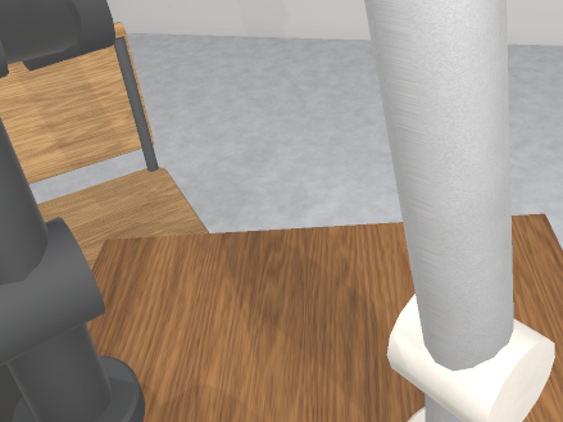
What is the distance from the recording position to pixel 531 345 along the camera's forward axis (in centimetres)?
44.8

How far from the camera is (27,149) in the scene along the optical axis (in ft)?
4.966

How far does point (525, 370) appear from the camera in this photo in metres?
0.456

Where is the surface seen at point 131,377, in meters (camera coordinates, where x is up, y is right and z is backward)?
(-0.175, -0.157, -0.692)

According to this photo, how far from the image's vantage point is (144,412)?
2.263ft

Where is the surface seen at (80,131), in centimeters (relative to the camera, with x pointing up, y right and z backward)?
(19.1, -47.9, -154.6)

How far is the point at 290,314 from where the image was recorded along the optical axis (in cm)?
78.5

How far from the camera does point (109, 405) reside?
26.23 inches

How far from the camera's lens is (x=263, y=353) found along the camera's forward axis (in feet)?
2.433

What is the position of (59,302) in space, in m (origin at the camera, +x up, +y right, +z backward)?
(-0.076, -0.186, -0.554)

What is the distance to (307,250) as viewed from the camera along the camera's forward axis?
878 mm

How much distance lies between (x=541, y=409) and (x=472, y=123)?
0.437m

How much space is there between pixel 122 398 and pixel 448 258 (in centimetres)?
42.3

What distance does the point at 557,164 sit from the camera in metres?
2.280
